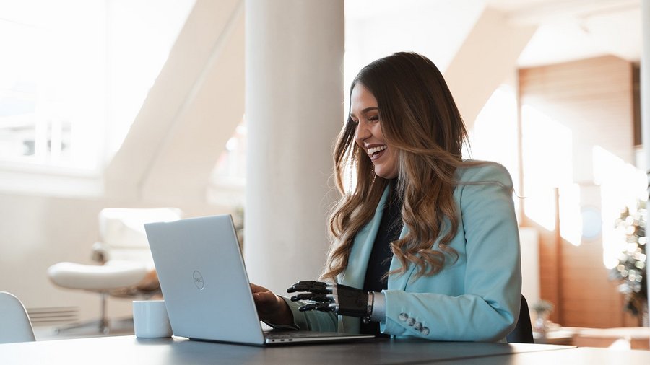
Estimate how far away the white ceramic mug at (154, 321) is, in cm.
253.2
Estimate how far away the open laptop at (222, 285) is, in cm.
233.6
